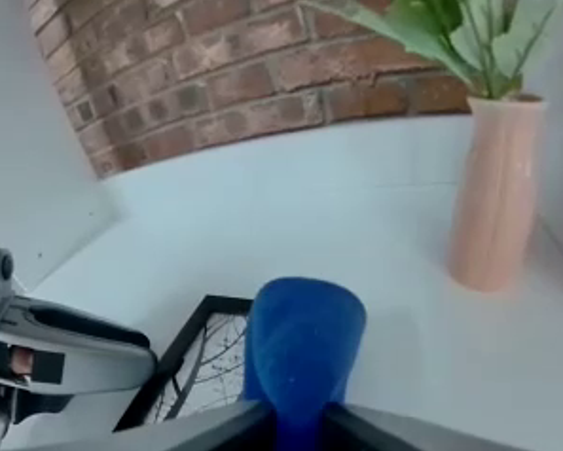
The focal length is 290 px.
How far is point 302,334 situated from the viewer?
0.378 ft

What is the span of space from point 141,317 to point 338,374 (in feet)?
0.734

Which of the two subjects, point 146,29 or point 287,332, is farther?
point 146,29

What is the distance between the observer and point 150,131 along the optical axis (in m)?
0.521

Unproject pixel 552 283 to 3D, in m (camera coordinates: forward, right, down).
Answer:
(0.163, 0.207, 0.040)

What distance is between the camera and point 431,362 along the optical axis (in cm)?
14.8

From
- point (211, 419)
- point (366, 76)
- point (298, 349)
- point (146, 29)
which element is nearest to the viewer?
point (211, 419)

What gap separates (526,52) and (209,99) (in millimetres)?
440

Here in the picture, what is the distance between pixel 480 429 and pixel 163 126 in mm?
589

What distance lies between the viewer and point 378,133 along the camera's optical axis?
33.0 cm

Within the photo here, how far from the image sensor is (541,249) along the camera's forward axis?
7.61 inches

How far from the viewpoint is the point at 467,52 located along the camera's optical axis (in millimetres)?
116

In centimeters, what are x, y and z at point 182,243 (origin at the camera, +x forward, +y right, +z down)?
(36.4, -12.8, 2.2)

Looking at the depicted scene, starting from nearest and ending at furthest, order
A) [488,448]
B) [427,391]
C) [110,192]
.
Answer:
[488,448] → [427,391] → [110,192]

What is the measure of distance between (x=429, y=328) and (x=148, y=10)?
0.569 metres

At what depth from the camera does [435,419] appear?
0.119 meters

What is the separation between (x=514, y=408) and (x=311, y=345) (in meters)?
0.122

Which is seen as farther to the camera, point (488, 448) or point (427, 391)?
point (427, 391)

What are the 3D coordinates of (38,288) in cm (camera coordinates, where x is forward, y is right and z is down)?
(38.5, -39.7, 9.3)

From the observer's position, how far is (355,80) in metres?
0.375

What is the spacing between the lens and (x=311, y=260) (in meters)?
0.265

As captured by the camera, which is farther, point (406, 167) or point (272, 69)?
point (272, 69)

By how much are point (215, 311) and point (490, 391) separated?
20.0 cm
